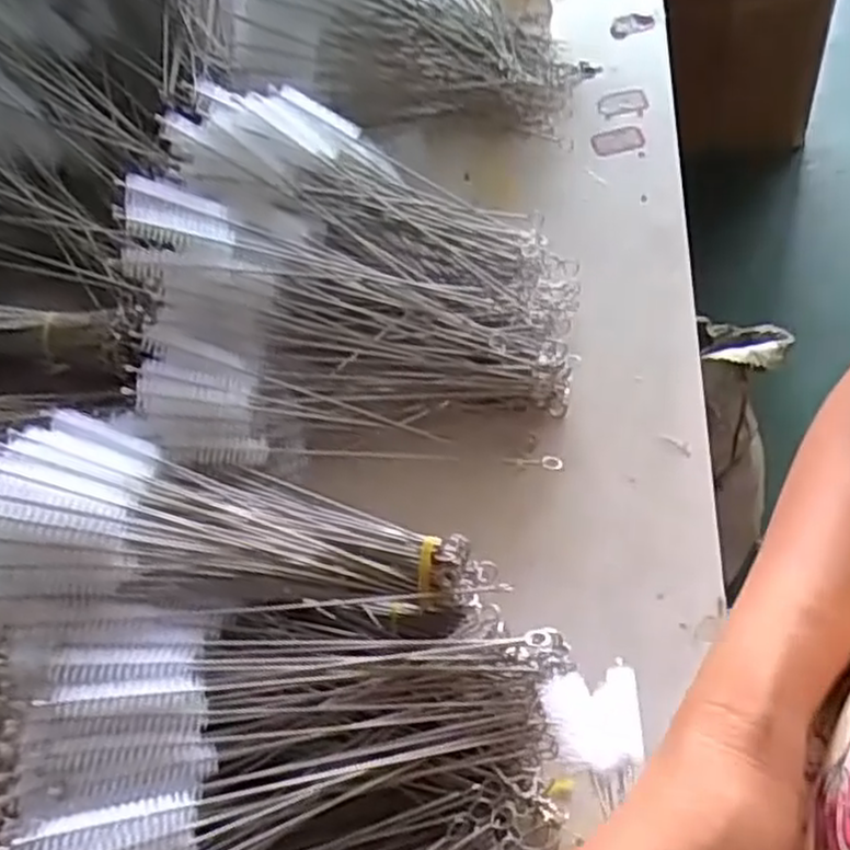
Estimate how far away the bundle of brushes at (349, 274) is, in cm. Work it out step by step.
Opposite edges: (140, 274), (574, 277)
Actual size ≈ 24.1 cm
Size in the image = sqrt((574 - 140)^2 + (277 - 274)^2) = 434 px
Focal length ≈ 860 px
Depth = focal length * actual size / size in the image = 860 * 24.1 / 434 = 47.8 cm
